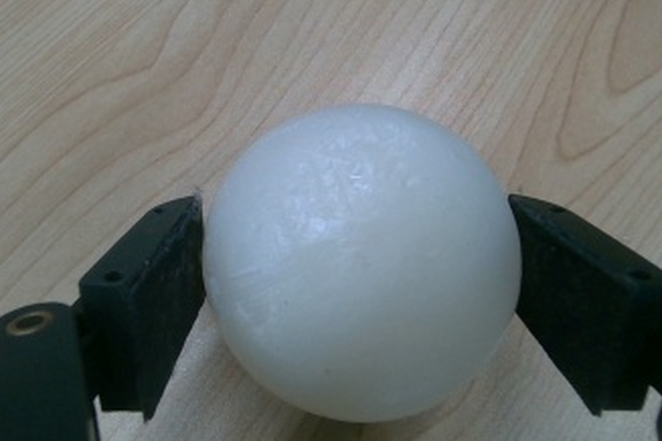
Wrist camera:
Prompt: the white ball broader than 4 inches
Response: no

